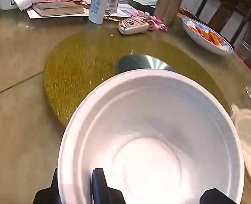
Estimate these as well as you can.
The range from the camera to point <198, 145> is 14.8 cm.
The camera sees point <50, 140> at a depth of 20.2 cm.
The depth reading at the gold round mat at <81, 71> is 26.6 cm.
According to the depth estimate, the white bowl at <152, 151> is 15.2 cm from the camera.
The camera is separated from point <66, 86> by 23.7 cm.
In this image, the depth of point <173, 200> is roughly 13.3 cm.
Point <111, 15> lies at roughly 43.7 cm from the camera.
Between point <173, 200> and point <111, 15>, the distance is 42.3 cm.
